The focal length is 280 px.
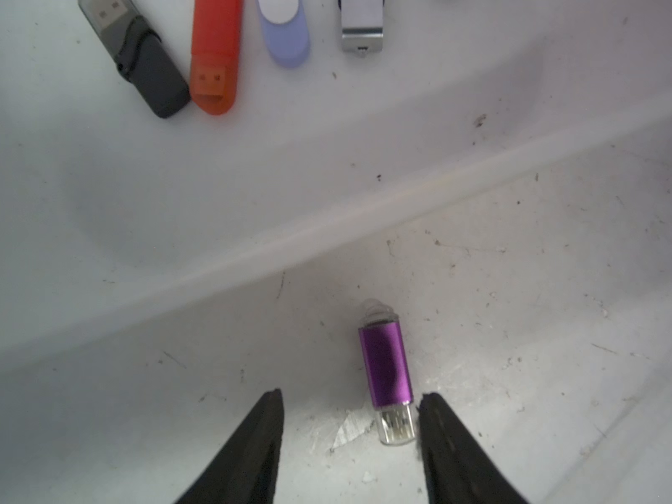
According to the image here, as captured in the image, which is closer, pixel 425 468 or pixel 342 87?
pixel 425 468

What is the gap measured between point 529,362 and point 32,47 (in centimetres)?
24.9

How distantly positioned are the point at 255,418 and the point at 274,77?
0.395 feet

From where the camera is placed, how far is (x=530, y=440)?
11.9cm

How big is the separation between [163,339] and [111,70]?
11.0 centimetres

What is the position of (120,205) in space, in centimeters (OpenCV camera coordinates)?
(-9.1, -1.9, 12.7)

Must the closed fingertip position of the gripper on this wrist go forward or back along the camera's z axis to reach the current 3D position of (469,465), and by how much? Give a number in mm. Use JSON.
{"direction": "back", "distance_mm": 33}

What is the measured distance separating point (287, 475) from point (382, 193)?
0.121 m

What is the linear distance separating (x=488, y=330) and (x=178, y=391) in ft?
0.449

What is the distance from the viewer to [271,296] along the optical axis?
0.411 ft

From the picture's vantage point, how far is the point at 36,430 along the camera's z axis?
0.133m

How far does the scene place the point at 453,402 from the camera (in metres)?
0.121

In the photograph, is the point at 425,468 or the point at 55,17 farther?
the point at 55,17

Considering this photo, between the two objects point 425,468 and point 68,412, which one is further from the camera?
point 68,412

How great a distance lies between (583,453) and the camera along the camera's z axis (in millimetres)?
117

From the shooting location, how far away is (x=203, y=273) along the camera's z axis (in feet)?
0.411

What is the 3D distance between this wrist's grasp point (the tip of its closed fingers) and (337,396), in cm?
3.0

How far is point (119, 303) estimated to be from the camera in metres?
0.130

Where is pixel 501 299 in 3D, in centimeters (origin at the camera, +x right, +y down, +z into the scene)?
(7.3, 1.9, 11.9)

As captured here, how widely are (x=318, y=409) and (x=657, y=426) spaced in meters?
0.149

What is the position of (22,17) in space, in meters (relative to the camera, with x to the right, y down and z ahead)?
(-0.133, -0.094, 0.129)

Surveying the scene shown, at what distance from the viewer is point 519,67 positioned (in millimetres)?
116

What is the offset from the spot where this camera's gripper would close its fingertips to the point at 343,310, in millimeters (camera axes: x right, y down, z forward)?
(-3, -26, 28)

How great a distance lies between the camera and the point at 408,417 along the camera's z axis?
12.2 cm

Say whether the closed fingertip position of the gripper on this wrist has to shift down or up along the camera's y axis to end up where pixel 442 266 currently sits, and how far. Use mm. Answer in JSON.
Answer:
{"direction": "up", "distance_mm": 43}
